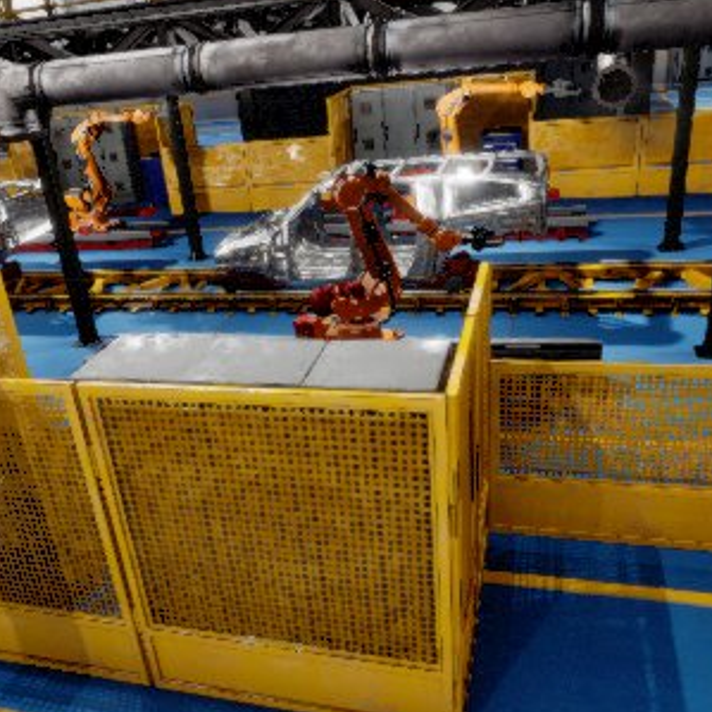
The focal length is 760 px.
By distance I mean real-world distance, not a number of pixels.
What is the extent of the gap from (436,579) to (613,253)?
9475mm

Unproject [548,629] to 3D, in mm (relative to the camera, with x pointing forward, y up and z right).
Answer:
(5197, -1863, 1280)

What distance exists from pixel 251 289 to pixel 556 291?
4330mm

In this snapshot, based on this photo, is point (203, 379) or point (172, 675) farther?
point (172, 675)

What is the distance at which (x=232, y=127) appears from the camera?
31.4 meters

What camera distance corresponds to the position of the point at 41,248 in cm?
1554

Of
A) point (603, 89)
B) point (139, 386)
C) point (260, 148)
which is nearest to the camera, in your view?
point (139, 386)

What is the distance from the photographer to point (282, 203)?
17098mm

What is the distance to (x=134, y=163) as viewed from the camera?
19.2m

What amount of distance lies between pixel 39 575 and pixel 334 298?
432 centimetres

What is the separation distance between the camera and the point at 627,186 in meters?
15.5

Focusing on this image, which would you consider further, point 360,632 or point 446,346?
point 360,632

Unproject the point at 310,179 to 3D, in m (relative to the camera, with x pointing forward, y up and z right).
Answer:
(16.75, 3.79, -1.06)

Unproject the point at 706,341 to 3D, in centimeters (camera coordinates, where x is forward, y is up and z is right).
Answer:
(882, 13, 383)

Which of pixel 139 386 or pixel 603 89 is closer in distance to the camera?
pixel 139 386

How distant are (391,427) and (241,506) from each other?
1.02m

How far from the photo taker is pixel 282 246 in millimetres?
11488

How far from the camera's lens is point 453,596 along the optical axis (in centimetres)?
406

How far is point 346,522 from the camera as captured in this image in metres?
3.99

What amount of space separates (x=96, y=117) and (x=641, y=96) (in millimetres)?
10549

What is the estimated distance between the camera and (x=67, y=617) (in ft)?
15.8

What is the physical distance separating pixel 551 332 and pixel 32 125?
683cm

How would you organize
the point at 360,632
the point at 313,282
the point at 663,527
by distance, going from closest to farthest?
the point at 360,632 < the point at 663,527 < the point at 313,282
